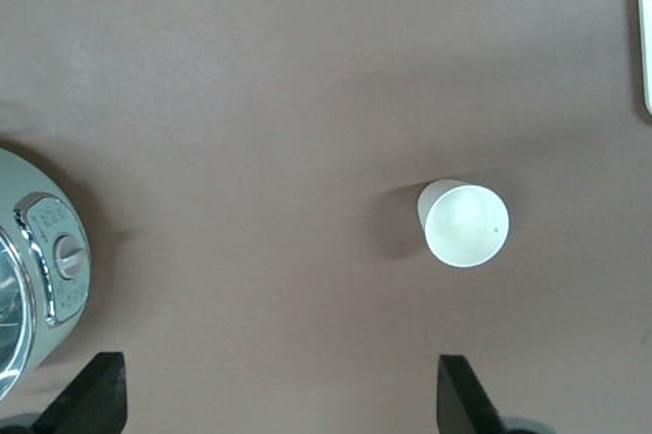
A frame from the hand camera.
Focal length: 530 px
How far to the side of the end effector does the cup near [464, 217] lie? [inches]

Right 5.8 inches.

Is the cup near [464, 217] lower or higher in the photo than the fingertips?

Higher.

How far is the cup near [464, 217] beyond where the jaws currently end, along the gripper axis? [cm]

Around 32.2 centimeters.

